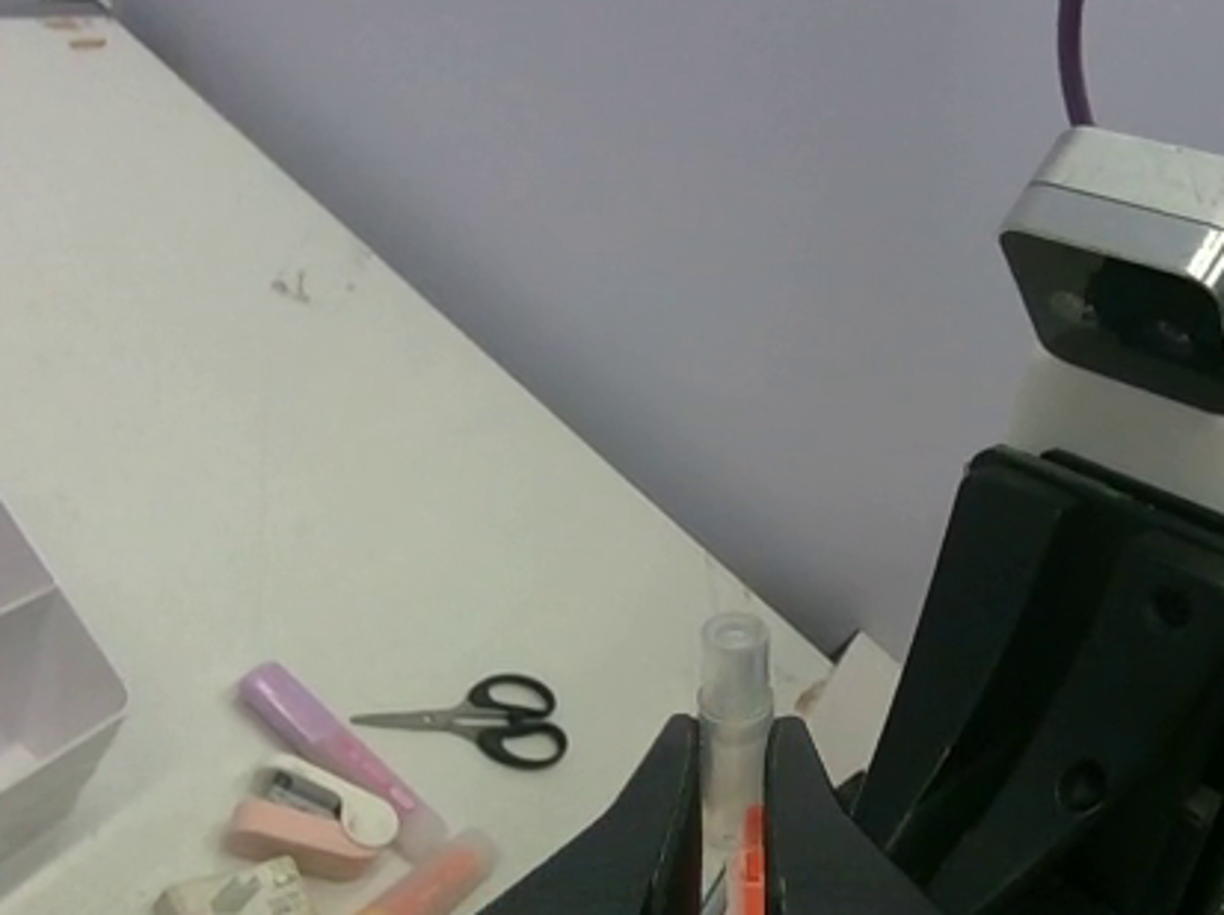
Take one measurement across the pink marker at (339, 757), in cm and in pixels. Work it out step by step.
Physical size ≈ 11.7 cm
Edges: (251, 673), (435, 849)
Size in the image = √((435 − 251)² + (849 − 673)²) = 255 px
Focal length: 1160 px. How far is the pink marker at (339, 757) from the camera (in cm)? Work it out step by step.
Distance = focal length × physical size ÷ size in the image = 1160 × 11.7 ÷ 255 = 53.2 cm
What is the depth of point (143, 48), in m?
0.808
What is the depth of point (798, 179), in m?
0.744
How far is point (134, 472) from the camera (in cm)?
58.0
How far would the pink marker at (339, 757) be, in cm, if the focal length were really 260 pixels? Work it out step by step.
Distance = focal length × physical size ÷ size in the image = 260 × 11.7 ÷ 255 = 11.9 cm
